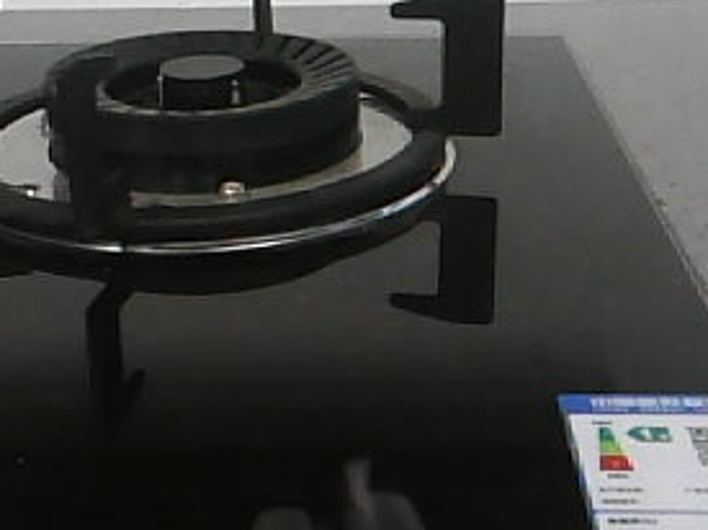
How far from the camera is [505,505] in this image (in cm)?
26.1

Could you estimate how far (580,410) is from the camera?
0.964 feet

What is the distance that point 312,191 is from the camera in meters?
0.390

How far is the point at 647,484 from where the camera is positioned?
0.267m

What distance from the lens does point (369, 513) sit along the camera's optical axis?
11.2cm

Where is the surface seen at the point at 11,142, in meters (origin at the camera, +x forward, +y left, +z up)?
(0.447, 0.122, 0.043)

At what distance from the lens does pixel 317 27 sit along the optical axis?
0.655m

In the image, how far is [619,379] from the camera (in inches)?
12.06

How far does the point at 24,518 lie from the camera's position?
25.9 cm

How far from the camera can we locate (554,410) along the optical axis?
0.965 feet
